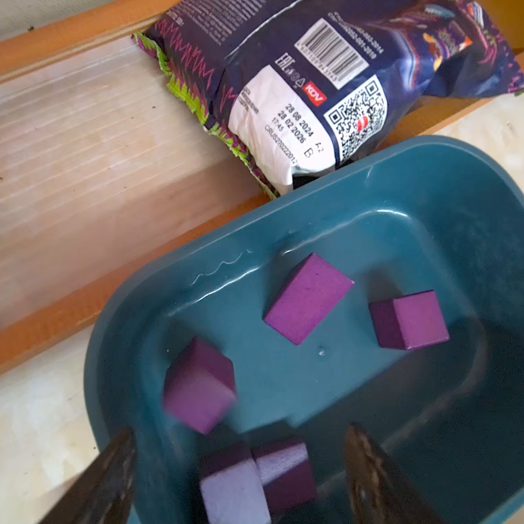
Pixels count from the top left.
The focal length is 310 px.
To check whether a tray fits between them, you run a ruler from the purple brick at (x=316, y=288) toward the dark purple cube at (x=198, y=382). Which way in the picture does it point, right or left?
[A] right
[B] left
B
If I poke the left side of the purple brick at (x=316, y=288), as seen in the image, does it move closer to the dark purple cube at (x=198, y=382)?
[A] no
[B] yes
A
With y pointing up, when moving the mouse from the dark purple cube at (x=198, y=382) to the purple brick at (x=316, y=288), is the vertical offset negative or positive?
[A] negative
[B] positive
B
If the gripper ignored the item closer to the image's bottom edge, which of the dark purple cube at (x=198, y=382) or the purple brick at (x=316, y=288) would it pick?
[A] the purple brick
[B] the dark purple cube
A
